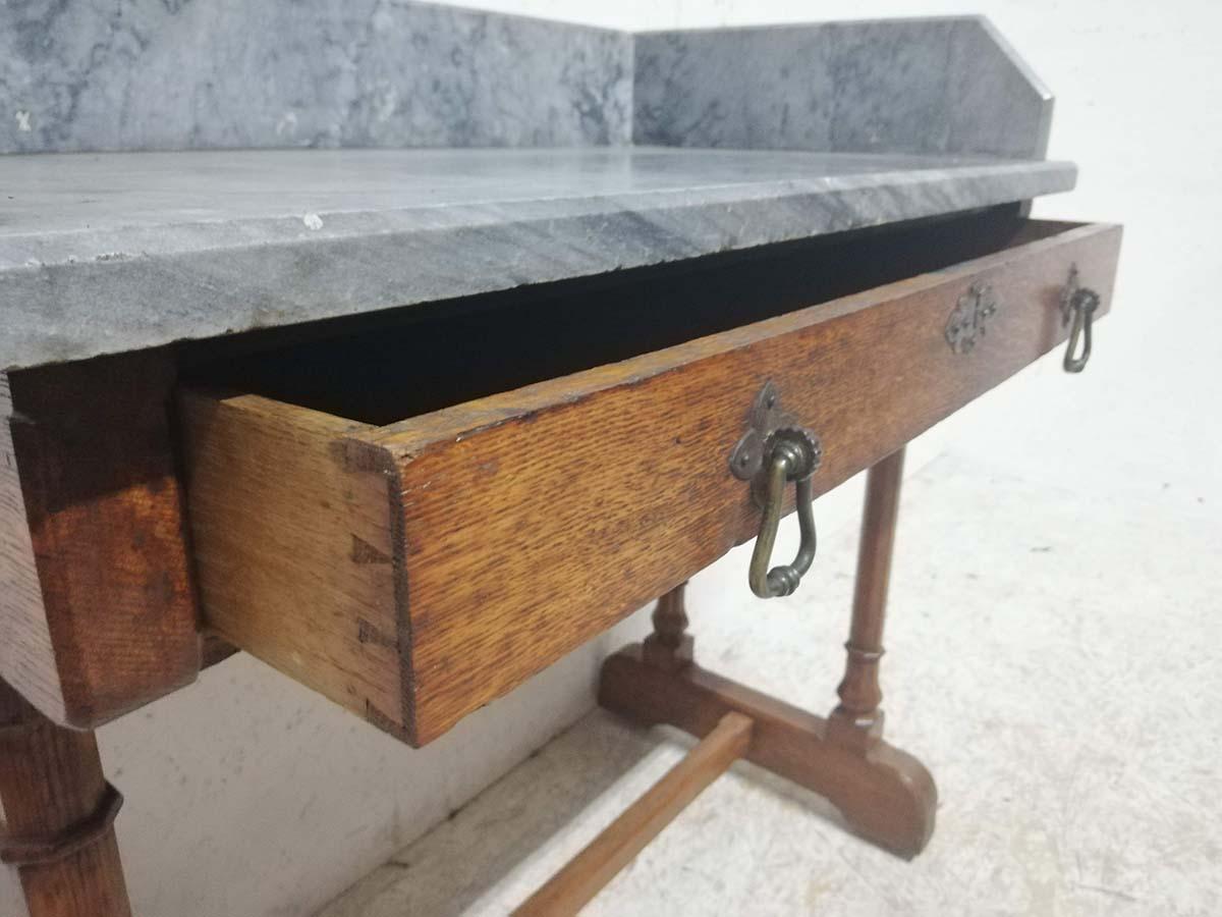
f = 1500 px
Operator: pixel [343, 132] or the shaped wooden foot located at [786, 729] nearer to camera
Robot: pixel [343, 132]
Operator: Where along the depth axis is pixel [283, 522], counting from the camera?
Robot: 69.7 cm
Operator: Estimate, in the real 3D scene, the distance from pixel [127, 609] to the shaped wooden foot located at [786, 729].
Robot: 104.5 cm
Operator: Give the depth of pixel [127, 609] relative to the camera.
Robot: 71.2 cm
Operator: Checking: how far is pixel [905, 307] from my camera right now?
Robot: 94.9 cm
